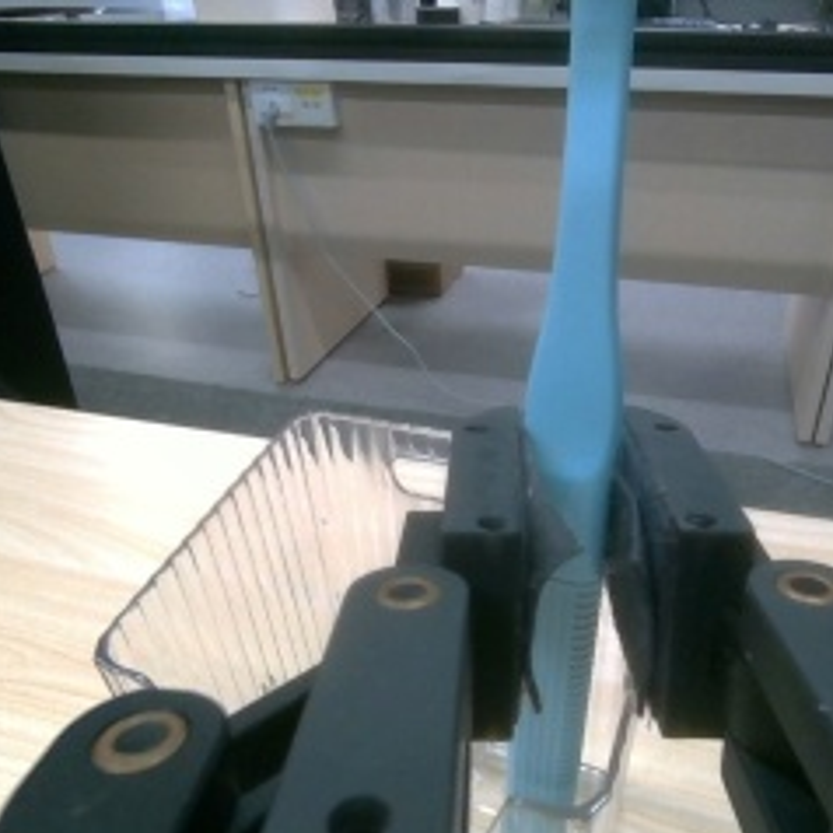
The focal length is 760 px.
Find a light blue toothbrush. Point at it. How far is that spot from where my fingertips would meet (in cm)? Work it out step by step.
Where the fingertips would meet: pixel (556, 464), depth ~ 11.2 cm
Light blue toothbrush: pixel (572, 411), depth ~ 9.2 cm
Forward = object depth - fingertip depth = 9.2 - 11.2 = -2.0 cm
Right of the fingertips ~ 0.0 cm
Down from the fingertips ~ -0.8 cm
Distance = sqrt(forward**2 + right**2 + down**2) = sqrt((-2.0)**2 + 0.0**2 + (-0.8)**2) = 2.2 cm
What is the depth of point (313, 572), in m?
0.234
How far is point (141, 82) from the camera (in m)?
1.522
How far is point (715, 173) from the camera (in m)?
1.340
